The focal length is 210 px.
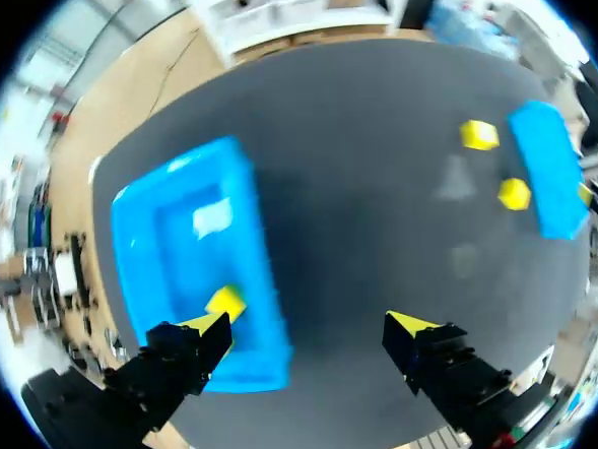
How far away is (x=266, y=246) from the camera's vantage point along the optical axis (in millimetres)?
230

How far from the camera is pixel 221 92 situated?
0.813 feet

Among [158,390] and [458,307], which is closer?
[158,390]

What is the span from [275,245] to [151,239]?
17.2 cm

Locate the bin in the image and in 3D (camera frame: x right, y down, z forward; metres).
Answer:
(175,242), at (-0.160, 0.021, 0.242)

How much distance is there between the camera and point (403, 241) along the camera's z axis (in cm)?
21.5

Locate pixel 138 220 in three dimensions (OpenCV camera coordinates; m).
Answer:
(-0.205, -0.008, 0.217)

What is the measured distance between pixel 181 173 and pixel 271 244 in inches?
4.78

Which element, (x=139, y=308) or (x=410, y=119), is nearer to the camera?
(x=139, y=308)

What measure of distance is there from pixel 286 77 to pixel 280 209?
0.182m

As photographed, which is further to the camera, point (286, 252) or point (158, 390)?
point (286, 252)

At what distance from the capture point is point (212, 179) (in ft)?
0.726

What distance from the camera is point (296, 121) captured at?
0.234 meters

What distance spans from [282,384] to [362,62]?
39.4 cm

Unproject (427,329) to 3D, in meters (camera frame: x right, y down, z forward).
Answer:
(0.055, 0.045, 0.071)

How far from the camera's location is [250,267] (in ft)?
0.530

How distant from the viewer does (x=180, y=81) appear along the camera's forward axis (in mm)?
1094

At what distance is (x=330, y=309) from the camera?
0.220 m

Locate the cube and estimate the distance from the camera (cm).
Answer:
(225, 301), 20.8 cm
